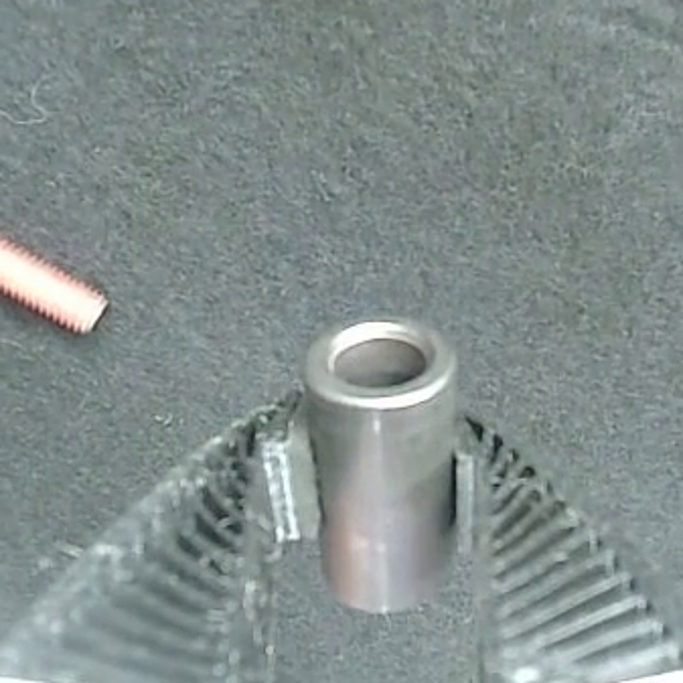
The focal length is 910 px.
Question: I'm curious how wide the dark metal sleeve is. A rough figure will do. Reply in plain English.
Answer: The breadth of the dark metal sleeve is about 2 cm.

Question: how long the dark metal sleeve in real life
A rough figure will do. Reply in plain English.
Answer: The estimate for the length of the dark metal sleeve is 4 cm.

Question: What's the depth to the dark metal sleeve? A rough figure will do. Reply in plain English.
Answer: Along the camera's viewing axis, the dark metal sleeve is 12 cm out.

